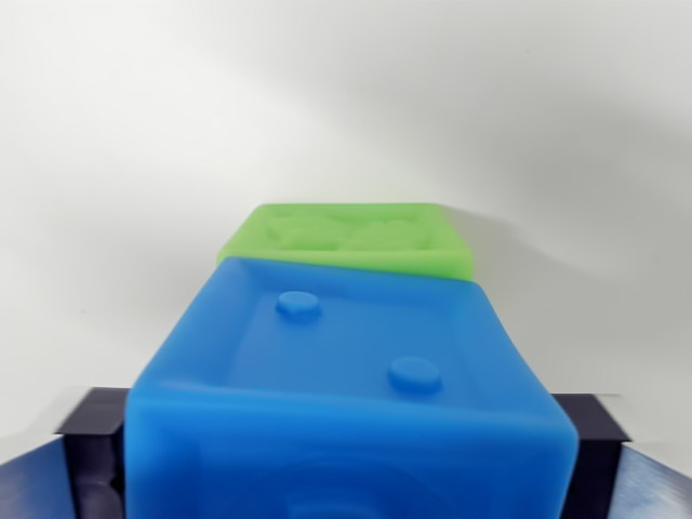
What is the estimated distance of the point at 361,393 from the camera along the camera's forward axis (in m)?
0.074

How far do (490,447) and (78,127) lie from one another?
0.145m

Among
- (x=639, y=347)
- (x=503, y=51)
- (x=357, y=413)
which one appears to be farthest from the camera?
(x=639, y=347)

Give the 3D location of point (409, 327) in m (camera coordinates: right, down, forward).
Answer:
(0.009, 0.011, 0.095)

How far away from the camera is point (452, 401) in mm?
75

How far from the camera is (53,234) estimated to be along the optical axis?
168 mm

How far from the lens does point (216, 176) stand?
162mm

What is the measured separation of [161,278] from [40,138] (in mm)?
52

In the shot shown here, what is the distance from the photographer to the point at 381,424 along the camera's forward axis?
7.0cm

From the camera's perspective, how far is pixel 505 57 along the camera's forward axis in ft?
0.500

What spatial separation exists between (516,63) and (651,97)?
0.130 ft

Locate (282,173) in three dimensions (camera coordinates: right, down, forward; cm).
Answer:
(-2.1, -2.6, 16.2)

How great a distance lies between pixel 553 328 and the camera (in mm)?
175

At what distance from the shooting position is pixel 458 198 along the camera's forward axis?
0.536 feet

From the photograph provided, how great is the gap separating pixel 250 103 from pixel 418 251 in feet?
0.236

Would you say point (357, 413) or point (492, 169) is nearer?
point (357, 413)

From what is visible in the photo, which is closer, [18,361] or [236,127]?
[236,127]

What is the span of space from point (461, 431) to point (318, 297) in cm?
4.1

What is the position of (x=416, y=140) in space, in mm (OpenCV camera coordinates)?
(18, -35, 159)

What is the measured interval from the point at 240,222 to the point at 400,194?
4.9cm

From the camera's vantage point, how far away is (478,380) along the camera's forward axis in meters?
0.080

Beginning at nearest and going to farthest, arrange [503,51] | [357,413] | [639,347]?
[357,413] < [503,51] < [639,347]
